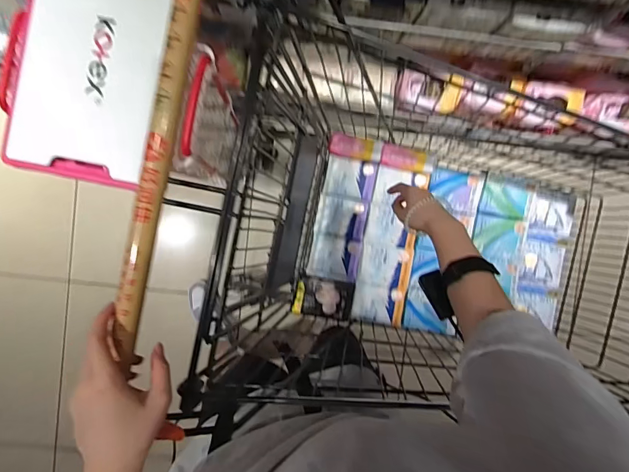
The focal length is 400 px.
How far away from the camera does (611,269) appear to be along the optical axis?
86.0cm

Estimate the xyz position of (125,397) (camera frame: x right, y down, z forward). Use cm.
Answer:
(-16.7, 14.2, 33.9)

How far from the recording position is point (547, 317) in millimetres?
942

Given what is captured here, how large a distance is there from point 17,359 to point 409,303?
5.186 ft

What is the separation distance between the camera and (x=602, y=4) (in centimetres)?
75.1

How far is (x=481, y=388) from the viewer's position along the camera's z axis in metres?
0.370

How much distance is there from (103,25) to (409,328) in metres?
0.858

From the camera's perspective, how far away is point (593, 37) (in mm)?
849

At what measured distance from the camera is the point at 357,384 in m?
0.607

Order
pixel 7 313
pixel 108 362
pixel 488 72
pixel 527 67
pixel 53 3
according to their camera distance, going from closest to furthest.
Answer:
1. pixel 108 362
2. pixel 53 3
3. pixel 527 67
4. pixel 488 72
5. pixel 7 313

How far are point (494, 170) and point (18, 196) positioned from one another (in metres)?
1.636

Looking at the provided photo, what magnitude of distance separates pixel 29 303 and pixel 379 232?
1468 millimetres

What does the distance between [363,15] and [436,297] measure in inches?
23.60

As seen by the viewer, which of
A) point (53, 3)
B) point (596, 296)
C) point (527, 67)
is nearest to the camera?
point (53, 3)

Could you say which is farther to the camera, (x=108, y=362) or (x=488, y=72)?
(x=488, y=72)

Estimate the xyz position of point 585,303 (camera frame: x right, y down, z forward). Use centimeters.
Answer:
(60.7, 15.1, 92.9)

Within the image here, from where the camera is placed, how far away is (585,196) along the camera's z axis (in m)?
0.914

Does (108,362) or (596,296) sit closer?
(108,362)

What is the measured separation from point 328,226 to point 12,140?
64.6 cm

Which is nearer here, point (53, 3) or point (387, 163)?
point (53, 3)

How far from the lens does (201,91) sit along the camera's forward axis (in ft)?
2.440

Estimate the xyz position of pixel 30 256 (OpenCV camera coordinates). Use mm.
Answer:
(-1131, 83, 1509)

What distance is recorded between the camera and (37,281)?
1542mm
